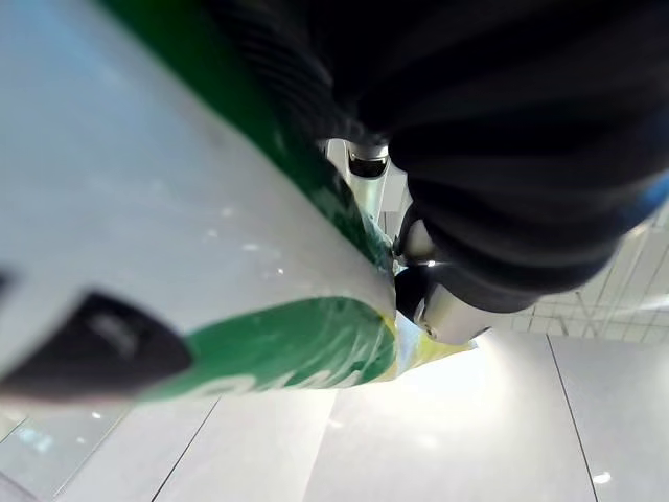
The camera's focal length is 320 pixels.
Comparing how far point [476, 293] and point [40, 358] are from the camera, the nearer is point [40, 358].
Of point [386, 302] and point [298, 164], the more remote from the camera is point [386, 302].
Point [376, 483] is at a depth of 96.7 cm.
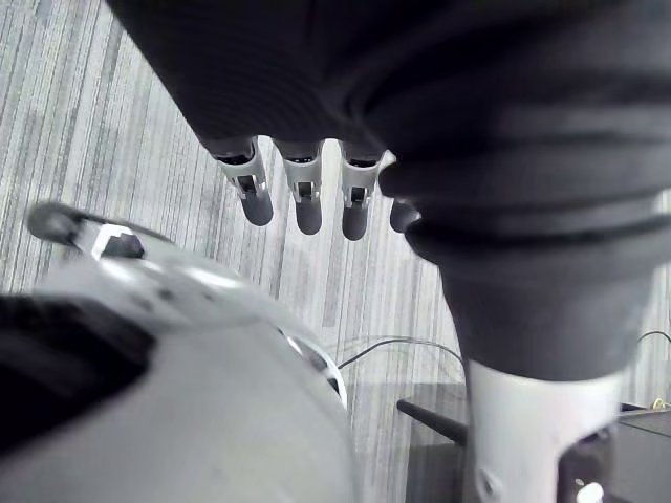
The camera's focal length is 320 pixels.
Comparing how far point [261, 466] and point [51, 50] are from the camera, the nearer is point [261, 466].
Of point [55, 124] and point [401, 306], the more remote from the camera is point [401, 306].
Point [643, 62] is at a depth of 3.9 cm.
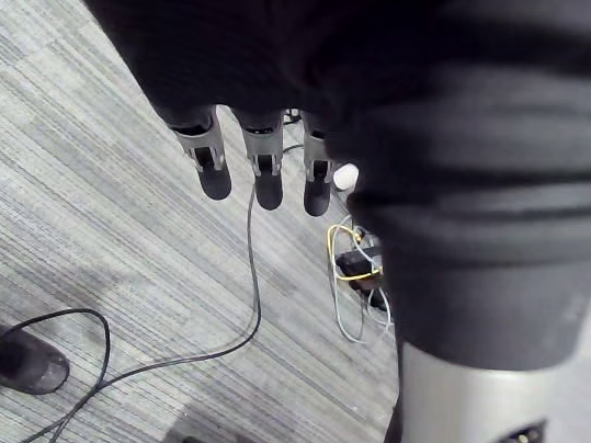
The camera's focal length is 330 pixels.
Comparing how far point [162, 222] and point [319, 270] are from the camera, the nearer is point [162, 222].
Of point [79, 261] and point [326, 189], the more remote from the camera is point [79, 261].
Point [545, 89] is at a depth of 4.2 cm.
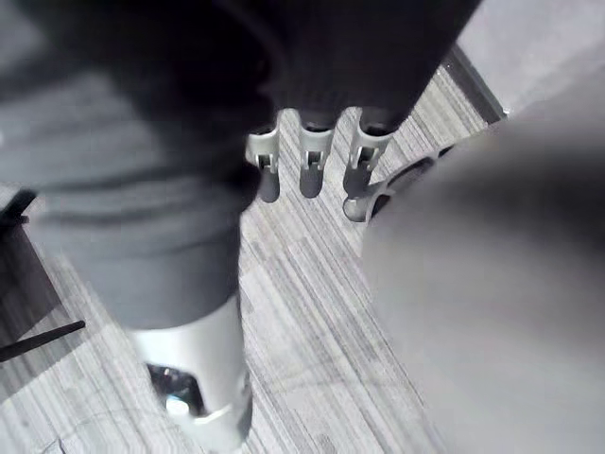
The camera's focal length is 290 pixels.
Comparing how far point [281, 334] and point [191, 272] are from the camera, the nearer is point [191, 272].
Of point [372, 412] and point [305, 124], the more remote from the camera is point [372, 412].
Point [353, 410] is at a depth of 64.6 cm.
